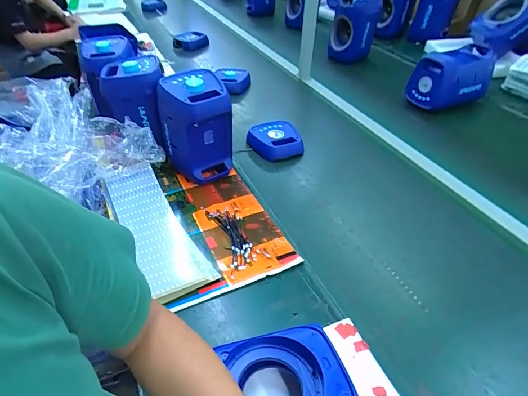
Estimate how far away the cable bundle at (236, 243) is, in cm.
77.8
